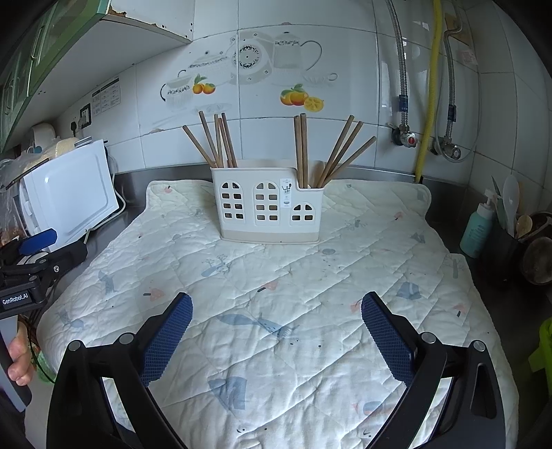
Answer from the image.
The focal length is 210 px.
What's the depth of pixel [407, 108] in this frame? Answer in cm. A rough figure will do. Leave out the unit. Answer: 34
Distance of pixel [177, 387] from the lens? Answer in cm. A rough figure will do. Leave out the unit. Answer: 17
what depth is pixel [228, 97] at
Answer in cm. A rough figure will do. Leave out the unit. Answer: 43
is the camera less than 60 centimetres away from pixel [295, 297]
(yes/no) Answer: Yes.
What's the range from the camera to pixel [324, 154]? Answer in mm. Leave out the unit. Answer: 476
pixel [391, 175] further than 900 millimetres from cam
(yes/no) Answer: No.
